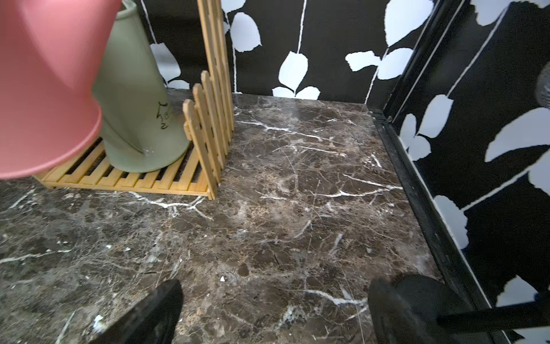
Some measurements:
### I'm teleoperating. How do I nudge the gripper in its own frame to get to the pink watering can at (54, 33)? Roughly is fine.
The fingertips will meet the pink watering can at (54, 33) after a gripper-frame move of 14 cm left, 11 cm up and 8 cm forward.

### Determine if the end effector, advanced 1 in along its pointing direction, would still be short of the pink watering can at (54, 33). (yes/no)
Yes.

